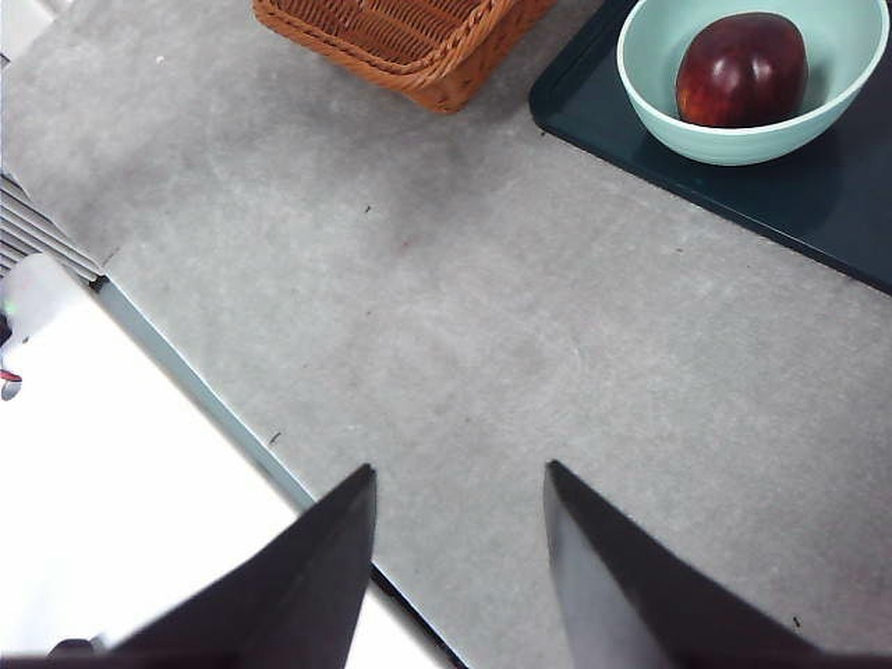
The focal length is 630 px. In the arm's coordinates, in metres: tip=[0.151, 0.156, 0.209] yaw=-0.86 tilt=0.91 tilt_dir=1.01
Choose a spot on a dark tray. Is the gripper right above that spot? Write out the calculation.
Dark tray: at (823, 198)
Spot straight below the gripper: (605, 587)
Gap right in the image: about 0.127 m
Gap up in the image: about 0.178 m
Image right, in the arm's axes = (cos(yaw), sin(yaw)) = (cos(-0.86), sin(-0.86)) = (0.652, -0.758)
Image up, in the arm's axes = (-sin(yaw), cos(yaw)) = (0.758, 0.652)
Move = gap right * image right + gap up * image up = 0.127 * (0.652, -0.758) + 0.178 * (0.758, 0.652) = (0.218, 0.020) m
Target = tip + move = (0.151, 0.156) + (0.218, 0.020) = (0.369, 0.176) m
Distance to move = sqrt(0.218^2 + 0.020^2) = 0.219 m
Lined up (within 0.02 m)? 0.219 >= 0.02, so no
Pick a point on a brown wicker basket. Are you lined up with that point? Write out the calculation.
Brown wicker basket: at (438, 56)
Spot straight below the gripper: (605, 587)
Gap right in the image: about -0.055 m
Gap up in the image: about 0.274 m
Image right, in the arm's axes = (cos(yaw), sin(yaw)) = (cos(-0.86), sin(-0.86)) = (0.652, -0.758)
Image up, in the arm's axes = (-sin(yaw), cos(yaw)) = (0.758, 0.652)
Move = gap right * image right + gap up * image up = -0.055 * (0.652, -0.758) + 0.274 * (0.758, 0.652) = (0.172, 0.220) m
Target = tip + move = (0.151, 0.156) + (0.172, 0.220) = (0.323, 0.376) m
Distance to move = sqrt(0.172^2 + 0.220^2) = 0.279 m
Lined up (within 0.02 m)? 0.279 >= 0.02, so no
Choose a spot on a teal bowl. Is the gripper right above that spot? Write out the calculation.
Teal bowl: at (843, 31)
Spot straight below the gripper: (605, 587)
Gap right in the image: about 0.149 m
Gap up in the image: about 0.249 m
Image right, in the arm's axes = (cos(yaw), sin(yaw)) = (cos(-0.86), sin(-0.86)) = (0.652, -0.758)
Image up, in the arm's axes = (-sin(yaw), cos(yaw)) = (0.758, 0.652)
Move = gap right * image right + gap up * image up = 0.149 * (0.652, -0.758) + 0.249 * (0.758, 0.652) = (0.286, 0.049) m
Target = tip + move = (0.151, 0.156) + (0.286, 0.049) = (0.437, 0.205) m
Distance to move = sqrt(0.286^2 + 0.049^2) = 0.290 m
Lined up (within 0.02 m)? 0.290 >= 0.02, so no
